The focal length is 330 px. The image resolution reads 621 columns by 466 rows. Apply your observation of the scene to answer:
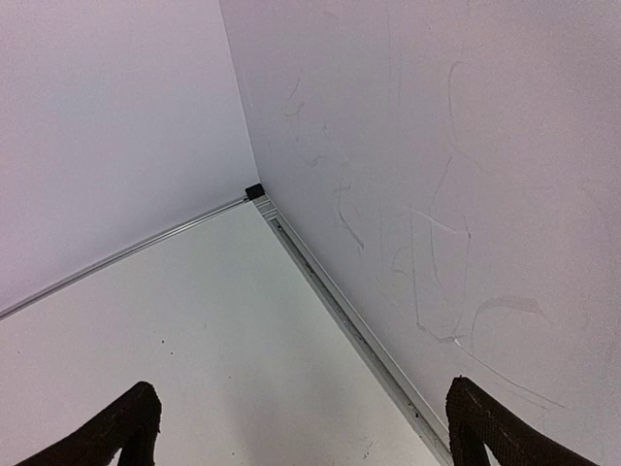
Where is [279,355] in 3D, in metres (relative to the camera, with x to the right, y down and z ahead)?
(-0.024, 0.132, 0.349)

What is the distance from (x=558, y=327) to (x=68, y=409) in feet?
1.605

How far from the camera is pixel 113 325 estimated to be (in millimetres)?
401

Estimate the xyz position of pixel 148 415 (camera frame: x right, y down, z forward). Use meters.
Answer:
(-0.045, 0.053, 0.082)

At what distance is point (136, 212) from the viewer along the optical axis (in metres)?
0.521

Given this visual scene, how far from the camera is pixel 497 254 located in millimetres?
156

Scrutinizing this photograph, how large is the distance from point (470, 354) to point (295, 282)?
0.250 m

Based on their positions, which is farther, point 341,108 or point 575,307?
point 341,108

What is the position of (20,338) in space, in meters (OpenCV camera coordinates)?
(-0.462, 0.170, 0.396)

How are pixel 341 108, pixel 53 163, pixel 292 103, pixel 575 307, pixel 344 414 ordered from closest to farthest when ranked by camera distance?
pixel 575 307 < pixel 341 108 < pixel 344 414 < pixel 292 103 < pixel 53 163

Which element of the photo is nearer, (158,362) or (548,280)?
(548,280)

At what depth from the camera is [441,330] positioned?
23.0 cm

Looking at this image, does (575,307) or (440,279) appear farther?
(440,279)

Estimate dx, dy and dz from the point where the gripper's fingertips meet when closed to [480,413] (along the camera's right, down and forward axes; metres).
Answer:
(0.050, 0.001, -0.016)

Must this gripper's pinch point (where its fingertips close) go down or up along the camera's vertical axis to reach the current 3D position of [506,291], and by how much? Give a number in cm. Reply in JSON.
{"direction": "up", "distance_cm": 2.0}

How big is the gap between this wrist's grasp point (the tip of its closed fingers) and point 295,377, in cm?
25.5

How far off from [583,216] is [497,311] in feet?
0.280

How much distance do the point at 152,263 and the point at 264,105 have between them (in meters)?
0.288

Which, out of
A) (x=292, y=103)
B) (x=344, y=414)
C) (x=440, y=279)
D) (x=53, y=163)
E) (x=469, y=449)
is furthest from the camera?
(x=53, y=163)

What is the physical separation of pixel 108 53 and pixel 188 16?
0.407 feet

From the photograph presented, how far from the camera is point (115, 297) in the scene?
437mm

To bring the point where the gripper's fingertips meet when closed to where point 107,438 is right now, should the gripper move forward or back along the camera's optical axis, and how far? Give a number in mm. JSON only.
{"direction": "back", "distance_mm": 36}

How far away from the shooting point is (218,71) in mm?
455

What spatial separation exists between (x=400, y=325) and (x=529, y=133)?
21.6 centimetres

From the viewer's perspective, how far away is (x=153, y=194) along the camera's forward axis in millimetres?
520

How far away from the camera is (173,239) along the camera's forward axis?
515 mm

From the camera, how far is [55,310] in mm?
433
